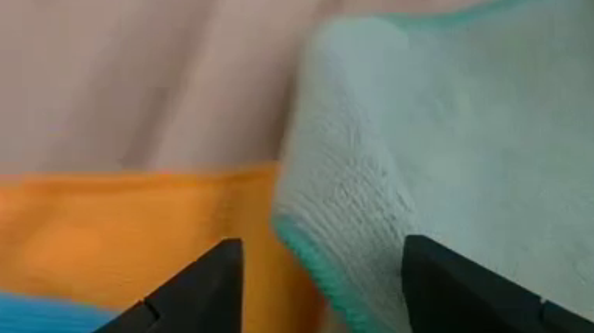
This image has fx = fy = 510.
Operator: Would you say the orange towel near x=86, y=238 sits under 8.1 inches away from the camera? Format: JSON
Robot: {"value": true}
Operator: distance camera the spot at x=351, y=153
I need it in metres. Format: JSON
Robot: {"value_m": 0.125}
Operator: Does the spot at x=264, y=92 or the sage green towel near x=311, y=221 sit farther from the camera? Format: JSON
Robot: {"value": "spot at x=264, y=92"}
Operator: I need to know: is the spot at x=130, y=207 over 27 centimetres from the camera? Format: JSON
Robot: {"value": false}
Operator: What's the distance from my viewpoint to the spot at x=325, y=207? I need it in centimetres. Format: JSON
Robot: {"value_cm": 11.7}
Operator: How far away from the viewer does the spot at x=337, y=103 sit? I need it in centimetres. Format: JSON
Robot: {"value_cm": 13.4}
